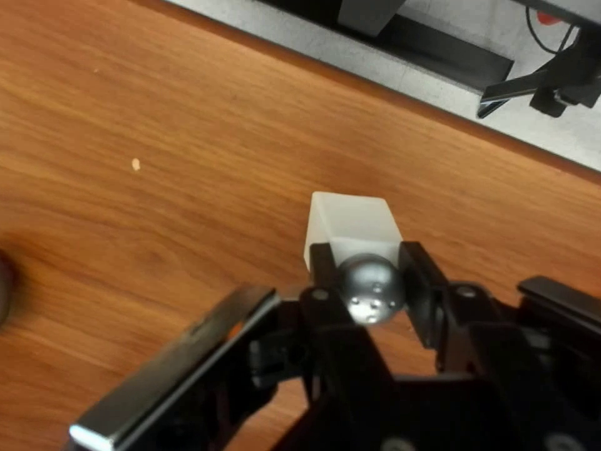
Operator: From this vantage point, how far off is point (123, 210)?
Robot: Roughly 234 mm.
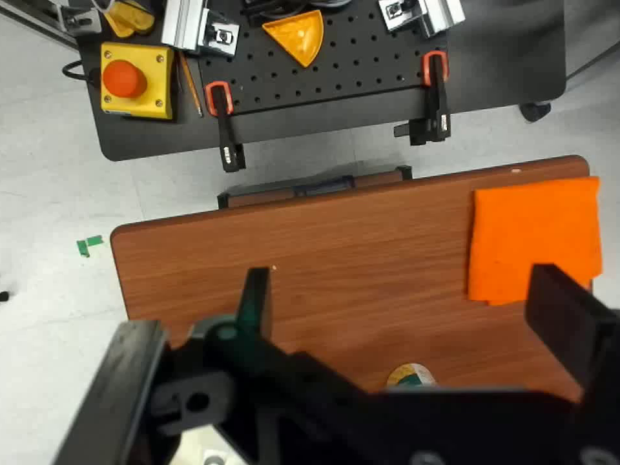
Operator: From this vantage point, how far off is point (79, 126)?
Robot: Roughly 1268 mm.
